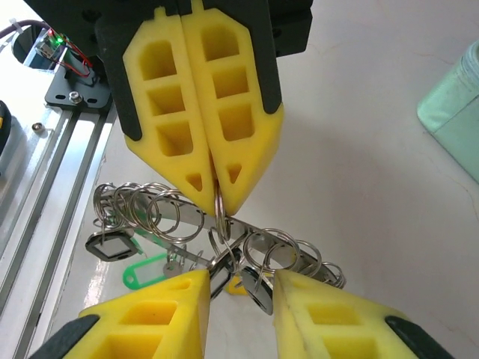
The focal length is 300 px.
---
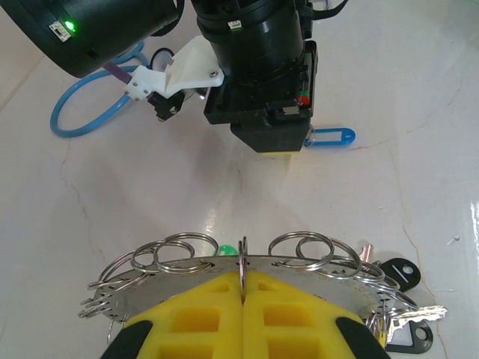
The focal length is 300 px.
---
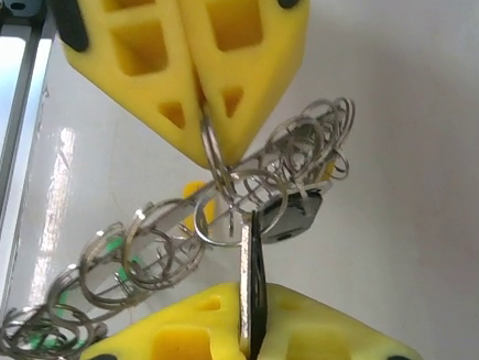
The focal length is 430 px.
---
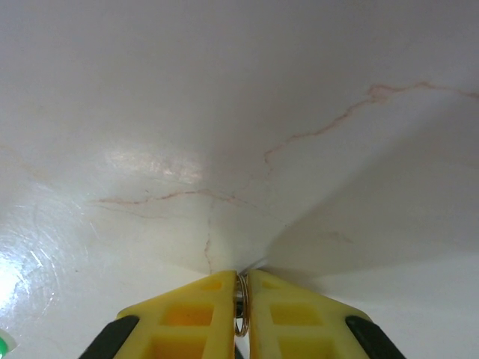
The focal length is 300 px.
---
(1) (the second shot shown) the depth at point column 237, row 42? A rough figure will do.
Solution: Point column 237, row 42 lies at roughly 157 millimetres from the camera.
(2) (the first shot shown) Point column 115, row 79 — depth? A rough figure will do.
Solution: Point column 115, row 79 lies at roughly 90 millimetres from the camera.
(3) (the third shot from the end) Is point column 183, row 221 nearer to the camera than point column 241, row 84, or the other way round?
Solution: Between point column 241, row 84 and point column 183, row 221, the lens is nearest to point column 241, row 84.
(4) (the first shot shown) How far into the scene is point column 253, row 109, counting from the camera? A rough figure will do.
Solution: The distance between the camera and point column 253, row 109 comes out to 91 millimetres.
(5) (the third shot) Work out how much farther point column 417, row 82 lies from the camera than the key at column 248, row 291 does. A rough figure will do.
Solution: The range offset of point column 417, row 82 beyond the key at column 248, row 291 is 265 millimetres.
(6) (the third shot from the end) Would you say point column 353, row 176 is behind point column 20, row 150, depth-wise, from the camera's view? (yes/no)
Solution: No.
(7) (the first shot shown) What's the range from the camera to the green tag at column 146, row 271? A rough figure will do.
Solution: The distance between the camera and the green tag at column 146, row 271 comes out to 260 millimetres.
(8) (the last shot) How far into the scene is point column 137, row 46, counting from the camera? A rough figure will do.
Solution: The z-distance from the camera to point column 137, row 46 is 67 millimetres.
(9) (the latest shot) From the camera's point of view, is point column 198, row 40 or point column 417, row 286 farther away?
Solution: Depth comparison of point column 417, row 286 and point column 198, row 40: the farther is point column 417, row 286.
